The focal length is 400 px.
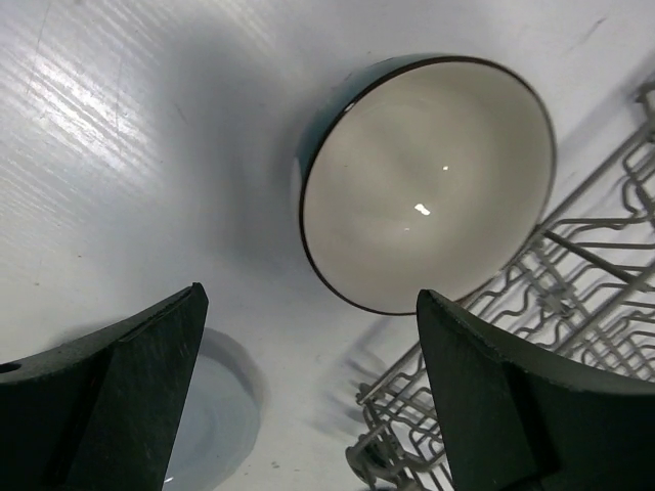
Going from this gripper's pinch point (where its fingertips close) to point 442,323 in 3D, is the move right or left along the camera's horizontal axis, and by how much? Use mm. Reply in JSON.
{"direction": "right", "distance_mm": 39}

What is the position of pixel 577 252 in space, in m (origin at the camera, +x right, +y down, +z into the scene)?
(0.177, 0.003, 0.279)

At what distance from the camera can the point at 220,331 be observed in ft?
0.789

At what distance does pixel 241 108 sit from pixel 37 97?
0.273 ft

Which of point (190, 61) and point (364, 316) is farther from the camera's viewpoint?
point (364, 316)

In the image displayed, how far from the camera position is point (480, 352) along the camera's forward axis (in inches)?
3.44

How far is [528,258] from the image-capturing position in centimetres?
27.4

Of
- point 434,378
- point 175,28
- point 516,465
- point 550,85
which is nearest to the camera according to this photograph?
point 516,465

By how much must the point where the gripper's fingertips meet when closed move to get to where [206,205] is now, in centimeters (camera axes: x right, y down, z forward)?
(-5.5, -3.9, 5.4)

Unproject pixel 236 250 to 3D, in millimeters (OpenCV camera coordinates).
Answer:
(-49, 1, 219)

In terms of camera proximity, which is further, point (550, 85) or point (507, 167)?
point (550, 85)

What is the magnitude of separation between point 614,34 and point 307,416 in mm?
307

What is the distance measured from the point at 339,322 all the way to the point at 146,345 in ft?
0.555

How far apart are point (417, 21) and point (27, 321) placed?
247mm

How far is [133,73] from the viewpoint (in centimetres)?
16.9

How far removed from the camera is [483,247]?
198 mm

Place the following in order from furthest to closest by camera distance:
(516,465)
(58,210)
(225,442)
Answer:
1. (225,442)
2. (58,210)
3. (516,465)

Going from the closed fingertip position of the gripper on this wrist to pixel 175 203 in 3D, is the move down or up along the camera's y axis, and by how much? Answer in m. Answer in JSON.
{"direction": "up", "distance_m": 0.040}

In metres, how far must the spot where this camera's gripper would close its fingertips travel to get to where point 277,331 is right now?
0.111

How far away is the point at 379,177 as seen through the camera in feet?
0.724

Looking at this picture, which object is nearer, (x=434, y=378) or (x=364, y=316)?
(x=434, y=378)

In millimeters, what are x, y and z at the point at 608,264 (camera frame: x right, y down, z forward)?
(204, 12, 286)

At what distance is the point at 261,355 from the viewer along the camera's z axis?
0.257 metres

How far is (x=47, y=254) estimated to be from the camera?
194mm

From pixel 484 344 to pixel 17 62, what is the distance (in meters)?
0.197

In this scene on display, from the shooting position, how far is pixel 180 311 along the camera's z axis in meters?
0.125
